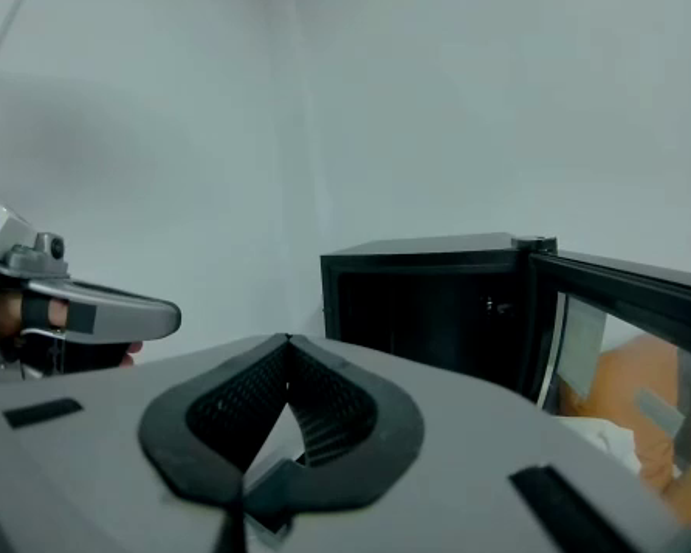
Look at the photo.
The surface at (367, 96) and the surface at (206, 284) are 78.4 cm apart.
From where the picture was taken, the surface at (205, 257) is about 57.1 cm away.
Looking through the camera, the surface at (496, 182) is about 58.0 cm away.
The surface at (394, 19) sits 51.9 cm from the camera.
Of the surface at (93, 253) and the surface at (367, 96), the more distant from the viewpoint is the surface at (367, 96).
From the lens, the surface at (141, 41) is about 26.7 cm away.
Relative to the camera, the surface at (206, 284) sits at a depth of 58.3 cm.
